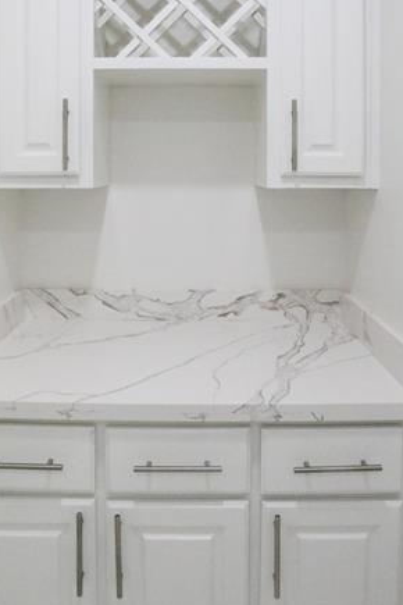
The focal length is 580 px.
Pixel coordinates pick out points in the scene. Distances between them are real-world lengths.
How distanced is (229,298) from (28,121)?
33.1 inches

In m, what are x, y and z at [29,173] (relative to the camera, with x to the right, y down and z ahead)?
(-0.47, -0.36, 1.54)

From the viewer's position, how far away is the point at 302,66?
1.50 meters

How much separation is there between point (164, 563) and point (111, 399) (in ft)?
1.29

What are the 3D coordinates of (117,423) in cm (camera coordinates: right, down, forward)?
(-19, 27, 133)

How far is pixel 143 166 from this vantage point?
6.07ft

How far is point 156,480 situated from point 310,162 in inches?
35.4

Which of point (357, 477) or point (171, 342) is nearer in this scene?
point (357, 477)

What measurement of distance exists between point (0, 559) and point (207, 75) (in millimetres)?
1339

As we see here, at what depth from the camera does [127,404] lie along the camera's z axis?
4.25 ft

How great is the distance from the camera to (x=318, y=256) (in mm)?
1912

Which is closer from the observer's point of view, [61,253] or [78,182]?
[78,182]

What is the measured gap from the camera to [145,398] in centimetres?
132

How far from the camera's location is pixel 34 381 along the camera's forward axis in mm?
1410

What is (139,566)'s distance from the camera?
1383 mm

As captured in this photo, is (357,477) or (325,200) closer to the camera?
(357,477)

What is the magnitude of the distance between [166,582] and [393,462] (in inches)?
22.9

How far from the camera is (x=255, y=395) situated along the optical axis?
134 centimetres

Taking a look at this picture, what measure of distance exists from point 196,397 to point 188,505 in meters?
0.25

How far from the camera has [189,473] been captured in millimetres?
1352

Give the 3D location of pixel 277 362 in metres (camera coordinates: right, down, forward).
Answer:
(0.20, 0.15, 1.56)
